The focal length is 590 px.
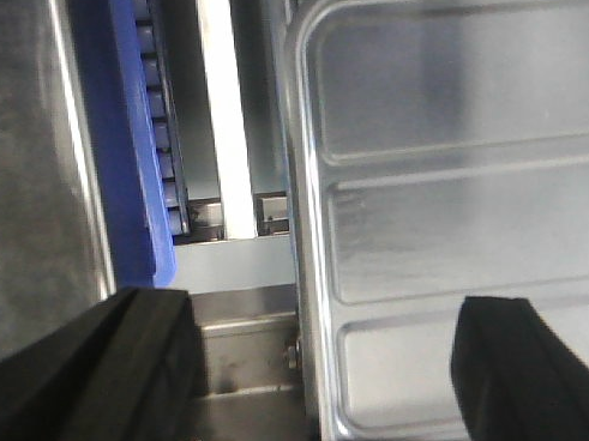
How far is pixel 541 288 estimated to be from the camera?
18.2 centimetres

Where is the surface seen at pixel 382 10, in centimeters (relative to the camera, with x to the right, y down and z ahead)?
(2.2, -5.4, 15.2)

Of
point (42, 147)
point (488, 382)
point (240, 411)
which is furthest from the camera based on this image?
point (240, 411)

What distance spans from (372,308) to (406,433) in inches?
1.71

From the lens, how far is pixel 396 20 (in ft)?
0.51

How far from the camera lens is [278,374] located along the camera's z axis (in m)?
0.23

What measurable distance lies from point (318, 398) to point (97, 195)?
89 millimetres

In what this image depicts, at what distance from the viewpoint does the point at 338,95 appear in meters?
0.16

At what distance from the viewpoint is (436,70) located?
0.16 metres

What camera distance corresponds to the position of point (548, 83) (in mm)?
166

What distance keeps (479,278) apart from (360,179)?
48 mm

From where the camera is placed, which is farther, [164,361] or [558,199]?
[558,199]

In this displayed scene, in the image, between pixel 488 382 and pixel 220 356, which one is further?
pixel 220 356

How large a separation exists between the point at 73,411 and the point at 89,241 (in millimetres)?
91

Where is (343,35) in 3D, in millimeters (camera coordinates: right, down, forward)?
(13, -49, 154)

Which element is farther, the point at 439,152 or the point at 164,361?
the point at 439,152

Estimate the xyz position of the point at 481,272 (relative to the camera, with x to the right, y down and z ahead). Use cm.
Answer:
(5.6, 1.6, 17.8)

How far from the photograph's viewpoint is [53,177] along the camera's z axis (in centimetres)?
15.9

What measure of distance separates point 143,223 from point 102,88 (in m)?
0.06

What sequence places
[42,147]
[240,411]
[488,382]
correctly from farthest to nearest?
1. [240,411]
2. [42,147]
3. [488,382]

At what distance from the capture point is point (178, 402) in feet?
0.34

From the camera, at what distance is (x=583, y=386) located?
0.277ft

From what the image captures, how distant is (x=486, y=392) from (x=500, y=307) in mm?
17
